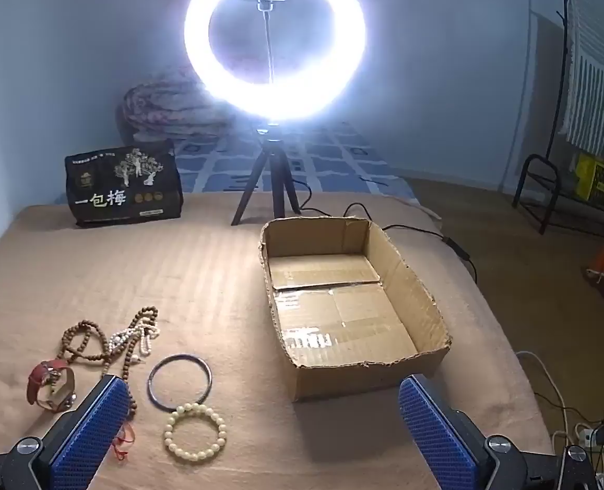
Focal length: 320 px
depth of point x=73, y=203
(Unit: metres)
0.519 m.

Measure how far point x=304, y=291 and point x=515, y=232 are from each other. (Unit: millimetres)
1496 mm.

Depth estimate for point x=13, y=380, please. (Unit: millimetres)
247 mm.

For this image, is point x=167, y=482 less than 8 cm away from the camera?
No.

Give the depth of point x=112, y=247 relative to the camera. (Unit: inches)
19.6 in.

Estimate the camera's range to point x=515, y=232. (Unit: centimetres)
140.9 cm.

